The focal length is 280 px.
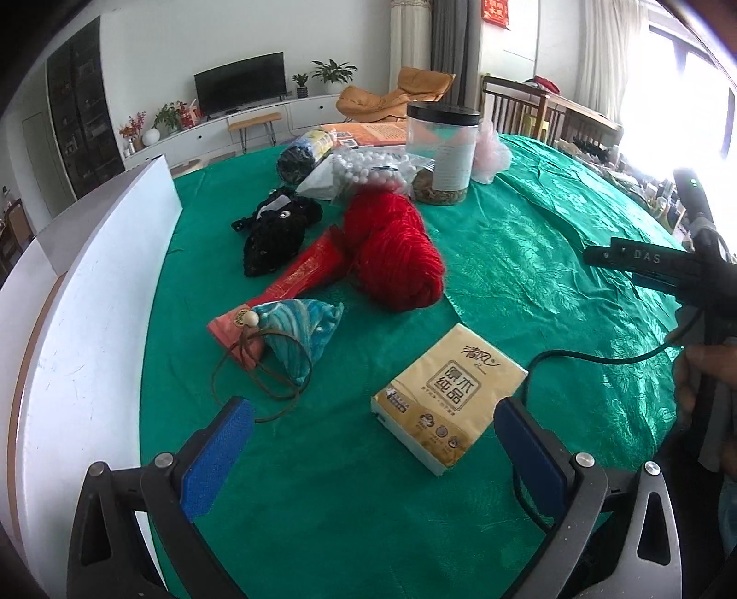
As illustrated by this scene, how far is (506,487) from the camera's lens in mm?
127

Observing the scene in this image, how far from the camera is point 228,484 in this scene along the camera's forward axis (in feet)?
0.419

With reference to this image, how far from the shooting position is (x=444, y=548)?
0.108 metres

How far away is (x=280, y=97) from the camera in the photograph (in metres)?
2.041

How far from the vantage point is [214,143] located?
200.2 centimetres

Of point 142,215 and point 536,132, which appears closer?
point 142,215

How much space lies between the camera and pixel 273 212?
0.221m

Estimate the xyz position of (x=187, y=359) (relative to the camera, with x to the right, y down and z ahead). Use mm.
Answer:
(-141, 33, 182)

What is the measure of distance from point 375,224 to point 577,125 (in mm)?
3589

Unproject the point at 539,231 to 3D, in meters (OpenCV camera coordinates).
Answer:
(0.202, -0.102, 0.291)

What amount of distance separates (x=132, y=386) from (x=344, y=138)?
49.1 cm

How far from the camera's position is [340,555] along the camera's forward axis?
10.6 centimetres

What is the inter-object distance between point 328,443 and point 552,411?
0.476ft

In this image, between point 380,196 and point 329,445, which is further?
point 380,196

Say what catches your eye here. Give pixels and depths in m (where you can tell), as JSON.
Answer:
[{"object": "pouf", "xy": [492, 152], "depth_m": 0.313}, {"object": "red pouch", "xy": [300, 281], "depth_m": 0.199}, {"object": "teal drawstring pouch", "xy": [300, 337], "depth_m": 0.161}, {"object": "yellow tissue pack", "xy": [448, 396], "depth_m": 0.137}, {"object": "jar", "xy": [441, 152], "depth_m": 0.266}, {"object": "long white box", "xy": [92, 322]}]

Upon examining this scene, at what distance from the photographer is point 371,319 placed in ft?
0.676

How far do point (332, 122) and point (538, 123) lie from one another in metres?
1.866

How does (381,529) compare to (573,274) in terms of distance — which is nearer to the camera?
(381,529)
